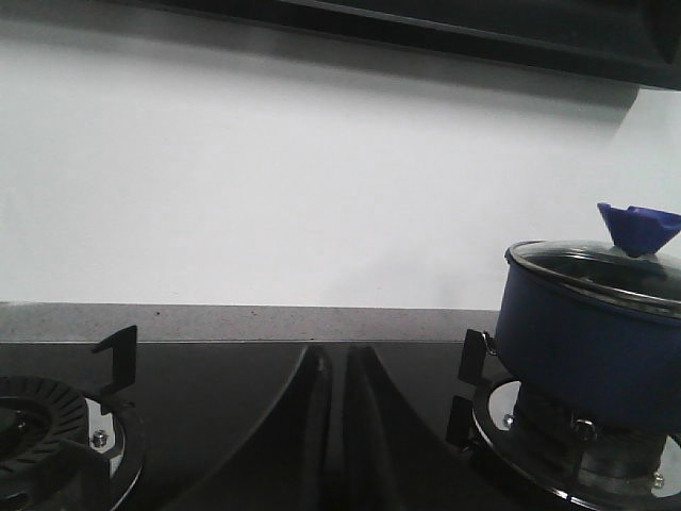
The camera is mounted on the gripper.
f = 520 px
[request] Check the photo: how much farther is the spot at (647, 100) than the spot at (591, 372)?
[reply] 32.0 cm
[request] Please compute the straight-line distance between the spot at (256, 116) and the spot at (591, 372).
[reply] 38.1 cm
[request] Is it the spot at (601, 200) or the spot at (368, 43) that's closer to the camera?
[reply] the spot at (368, 43)
